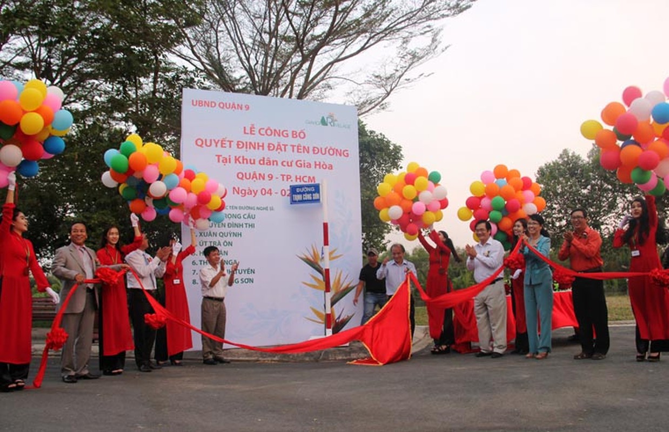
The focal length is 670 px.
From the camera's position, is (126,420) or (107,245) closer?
(126,420)

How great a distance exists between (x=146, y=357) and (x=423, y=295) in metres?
3.65

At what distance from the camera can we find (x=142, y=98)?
14492 millimetres

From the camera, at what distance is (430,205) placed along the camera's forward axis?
966cm

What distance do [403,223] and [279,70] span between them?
11.0 metres

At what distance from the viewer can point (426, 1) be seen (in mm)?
19359

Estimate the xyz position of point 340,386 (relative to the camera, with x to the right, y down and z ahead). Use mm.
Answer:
(59, 1612, 6305)

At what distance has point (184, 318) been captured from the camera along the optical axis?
893 cm

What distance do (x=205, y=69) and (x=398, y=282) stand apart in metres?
10.7

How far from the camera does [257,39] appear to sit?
64.0 ft

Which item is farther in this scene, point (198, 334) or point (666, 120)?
point (198, 334)

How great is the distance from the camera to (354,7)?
1884 centimetres

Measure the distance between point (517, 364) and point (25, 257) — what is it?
5.27 m

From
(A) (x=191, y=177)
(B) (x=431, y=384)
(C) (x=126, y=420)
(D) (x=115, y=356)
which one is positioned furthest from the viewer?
(A) (x=191, y=177)

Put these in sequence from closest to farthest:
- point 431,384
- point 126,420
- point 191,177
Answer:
point 126,420
point 431,384
point 191,177

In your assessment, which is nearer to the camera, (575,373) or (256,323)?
(575,373)

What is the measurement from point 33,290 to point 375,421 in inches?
742

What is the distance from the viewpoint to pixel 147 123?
46.5 ft

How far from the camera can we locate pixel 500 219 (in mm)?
9641

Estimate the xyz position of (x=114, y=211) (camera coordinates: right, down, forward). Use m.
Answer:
(-4.36, -0.09, 13.23)

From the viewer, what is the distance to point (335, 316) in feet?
34.4

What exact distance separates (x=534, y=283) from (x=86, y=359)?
17.1 feet

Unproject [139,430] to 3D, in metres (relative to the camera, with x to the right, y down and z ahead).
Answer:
(-1.32, 1.45, 4.54)
